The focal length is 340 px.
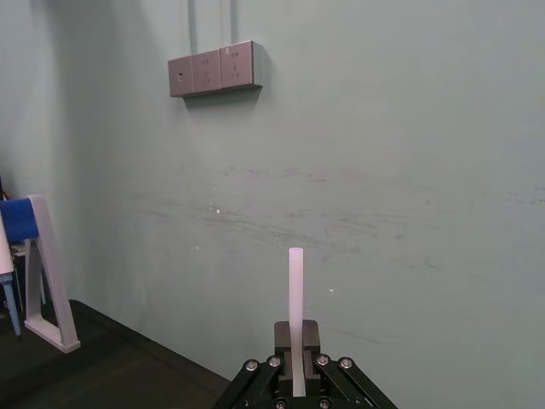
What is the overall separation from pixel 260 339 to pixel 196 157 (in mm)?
494

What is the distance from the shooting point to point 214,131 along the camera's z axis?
2.692 ft

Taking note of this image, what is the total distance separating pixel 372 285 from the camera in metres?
0.652

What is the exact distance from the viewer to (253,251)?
2.659 feet

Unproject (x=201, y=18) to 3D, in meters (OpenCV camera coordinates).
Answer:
(-0.176, -0.453, 0.786)

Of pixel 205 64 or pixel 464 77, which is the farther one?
pixel 205 64

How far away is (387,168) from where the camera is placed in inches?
23.67

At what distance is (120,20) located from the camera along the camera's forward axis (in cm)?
95.3

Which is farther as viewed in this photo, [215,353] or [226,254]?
[215,353]

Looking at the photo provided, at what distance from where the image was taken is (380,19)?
1.869 feet

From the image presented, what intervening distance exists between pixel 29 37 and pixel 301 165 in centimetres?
128.1

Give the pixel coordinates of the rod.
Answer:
[295,290]

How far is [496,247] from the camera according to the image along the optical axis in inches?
20.63

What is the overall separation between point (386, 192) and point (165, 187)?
62.3 centimetres

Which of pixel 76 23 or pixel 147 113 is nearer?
pixel 147 113

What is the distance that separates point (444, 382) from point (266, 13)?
793 millimetres

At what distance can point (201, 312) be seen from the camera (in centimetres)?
96.0

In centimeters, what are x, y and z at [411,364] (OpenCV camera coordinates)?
(25.8, 29.3, 63.2)
